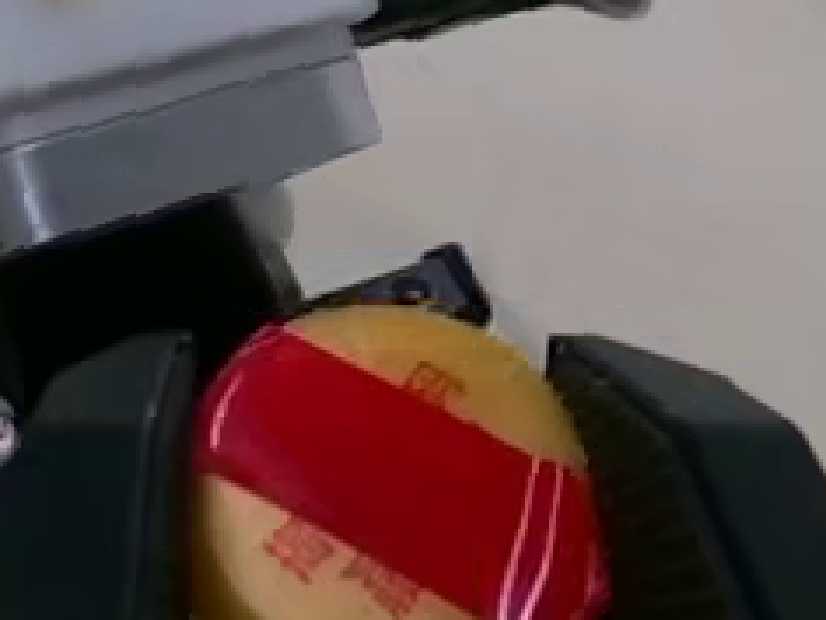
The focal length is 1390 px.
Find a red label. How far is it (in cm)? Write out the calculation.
Pixel: (453, 513)
Endpoints: (202, 440), (600, 535)
Size in pixels = √((600 - 202)² + (535 - 440)²) = 409 px
Real size ≈ 2.5 cm
Distance = focal length × real size / size in pixels = 1390 × 2.5 / 409 = 8.5 cm
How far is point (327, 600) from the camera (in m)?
0.08
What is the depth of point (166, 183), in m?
0.13
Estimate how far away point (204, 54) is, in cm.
13.4
